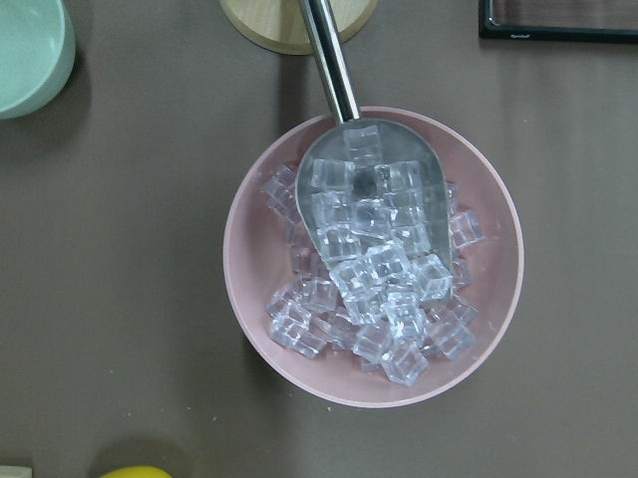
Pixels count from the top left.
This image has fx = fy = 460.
Would you say point (x=334, y=216) or point (x=477, y=145) is farther from the camera?
1. point (x=334, y=216)
2. point (x=477, y=145)
Answer: 2
Would you say point (x=258, y=51) or point (x=388, y=253) is farther from the camera?
1. point (x=388, y=253)
2. point (x=258, y=51)
Answer: 2
Find the real distance, not the image one, between point (x=477, y=145) and point (x=178, y=329).
1. 63.7 cm
2. 30.4 cm
Answer: 2
Work out how far point (x=178, y=329) is from the camera's viewpoint.
1. 73.6 cm
2. 39.7 cm
Answer: 2
Need depth of point (x=68, y=201) from the camera.
1. 40.3 cm
2. 24.8 cm
Answer: 1
Please tell me the depth of point (x=409, y=46) as seen from the camera.
1. 40.9 cm
2. 28.8 cm
Answer: 1
How distant is point (x=334, y=216) from point (x=388, y=253)?
1. 7.1 cm
2. 2.8 cm
3. 4.4 cm
Answer: 3
